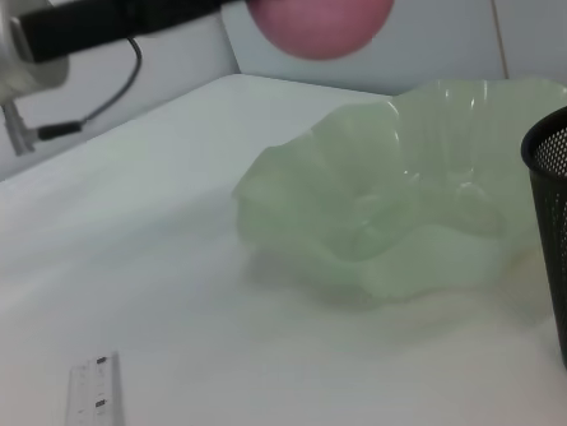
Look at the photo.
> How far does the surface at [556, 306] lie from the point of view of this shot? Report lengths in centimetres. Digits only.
33
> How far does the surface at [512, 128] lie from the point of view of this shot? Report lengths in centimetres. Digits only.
49
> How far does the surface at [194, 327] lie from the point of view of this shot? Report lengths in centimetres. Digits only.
46
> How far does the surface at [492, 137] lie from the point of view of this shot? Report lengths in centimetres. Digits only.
50
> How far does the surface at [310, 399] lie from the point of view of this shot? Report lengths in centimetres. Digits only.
37
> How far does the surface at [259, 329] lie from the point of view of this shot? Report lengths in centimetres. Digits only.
44
